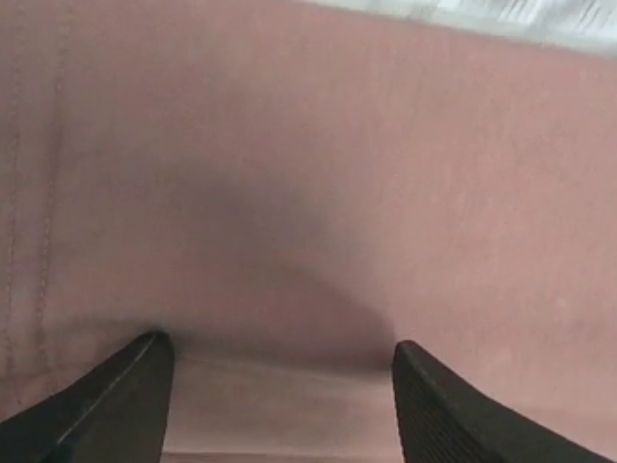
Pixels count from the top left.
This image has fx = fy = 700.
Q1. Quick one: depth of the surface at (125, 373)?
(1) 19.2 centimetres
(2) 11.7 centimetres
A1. (2)

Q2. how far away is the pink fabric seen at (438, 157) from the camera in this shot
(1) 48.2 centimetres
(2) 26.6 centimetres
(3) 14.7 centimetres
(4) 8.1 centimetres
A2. (3)

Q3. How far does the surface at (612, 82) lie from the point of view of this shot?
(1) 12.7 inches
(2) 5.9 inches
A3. (2)

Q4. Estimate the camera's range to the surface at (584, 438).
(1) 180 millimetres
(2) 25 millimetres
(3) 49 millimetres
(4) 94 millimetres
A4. (1)

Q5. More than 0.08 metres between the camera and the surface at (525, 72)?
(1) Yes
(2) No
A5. (1)

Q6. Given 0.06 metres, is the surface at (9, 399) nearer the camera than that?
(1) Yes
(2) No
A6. (2)

